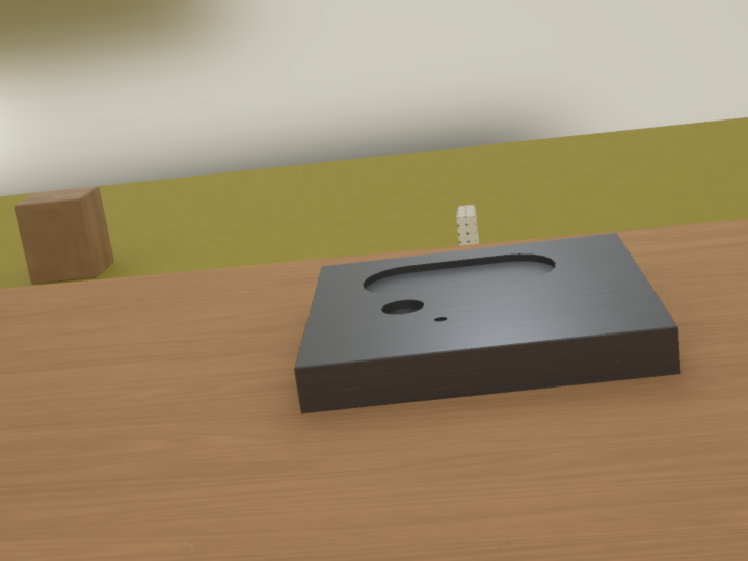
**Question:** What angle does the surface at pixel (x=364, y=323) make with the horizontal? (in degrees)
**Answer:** approximately 0°

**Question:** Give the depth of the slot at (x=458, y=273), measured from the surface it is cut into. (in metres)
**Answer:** approximately 0.004 m

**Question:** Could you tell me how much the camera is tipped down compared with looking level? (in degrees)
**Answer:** approximately 17°

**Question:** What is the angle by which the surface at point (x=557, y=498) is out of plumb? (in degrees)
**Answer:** approximately 90°

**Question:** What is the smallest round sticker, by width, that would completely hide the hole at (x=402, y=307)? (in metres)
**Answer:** approximately 0.019 m

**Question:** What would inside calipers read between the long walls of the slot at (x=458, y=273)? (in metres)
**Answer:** approximately 0.045 m

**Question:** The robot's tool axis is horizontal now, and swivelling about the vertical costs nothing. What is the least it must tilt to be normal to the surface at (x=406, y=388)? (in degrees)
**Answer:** approximately 0°

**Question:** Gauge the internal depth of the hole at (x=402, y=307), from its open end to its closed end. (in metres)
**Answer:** approximately 0.004 m

